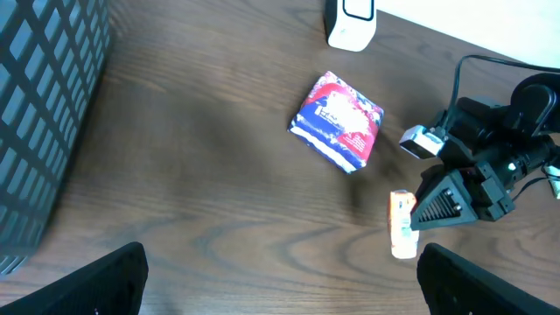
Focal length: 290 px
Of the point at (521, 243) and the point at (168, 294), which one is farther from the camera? point at (521, 243)
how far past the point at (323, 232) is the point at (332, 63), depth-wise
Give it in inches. 5.0
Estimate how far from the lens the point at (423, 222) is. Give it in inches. 13.6
